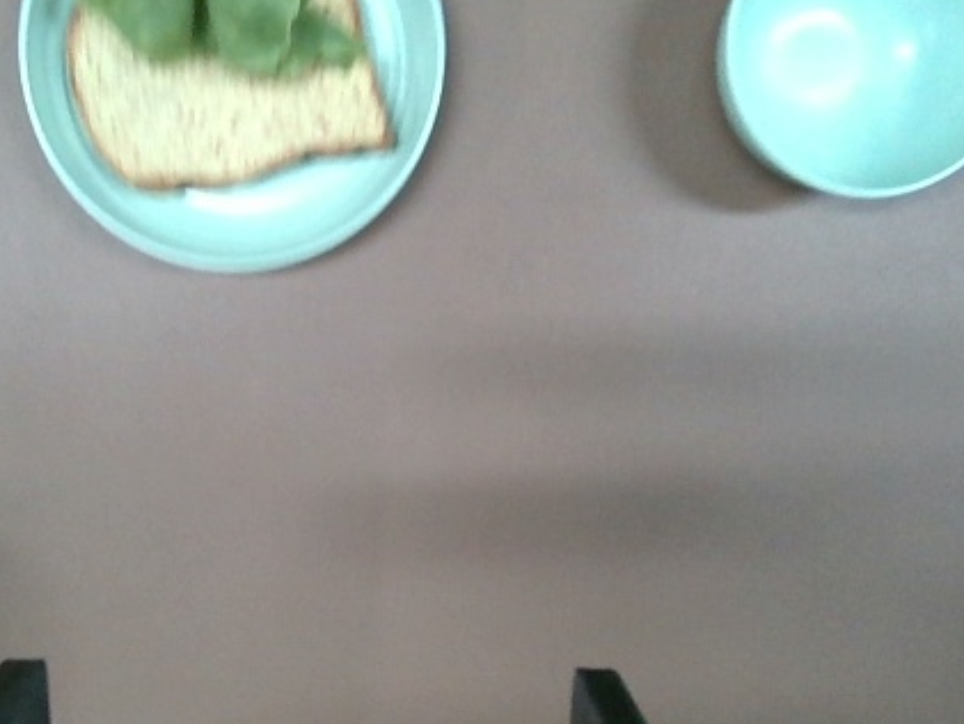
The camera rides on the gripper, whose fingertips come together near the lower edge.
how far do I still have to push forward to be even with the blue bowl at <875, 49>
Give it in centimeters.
Roughly 28.0 centimeters ahead of the tips.
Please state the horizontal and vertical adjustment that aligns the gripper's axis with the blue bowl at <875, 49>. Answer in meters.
It's 0.256 meters to the right and 0.199 meters up in the gripper's frame.
